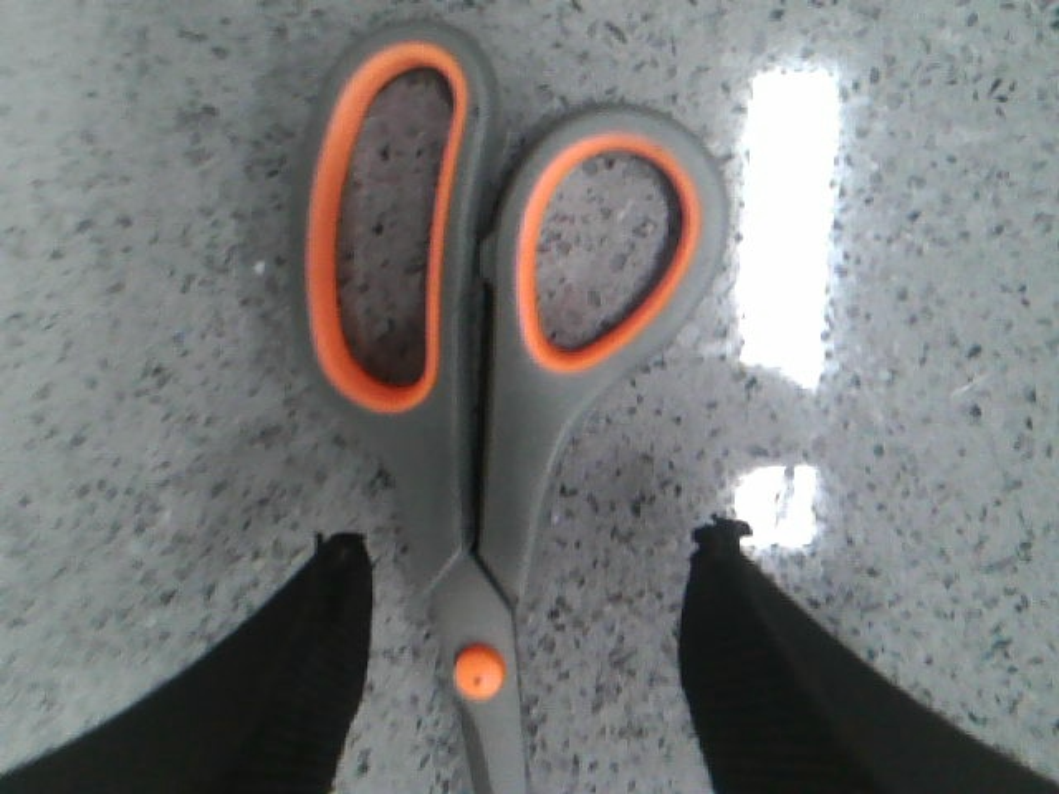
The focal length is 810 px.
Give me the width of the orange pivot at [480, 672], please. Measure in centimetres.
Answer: Maybe 1.0 cm.
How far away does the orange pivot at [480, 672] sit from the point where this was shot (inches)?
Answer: I'd say 6.4 in.
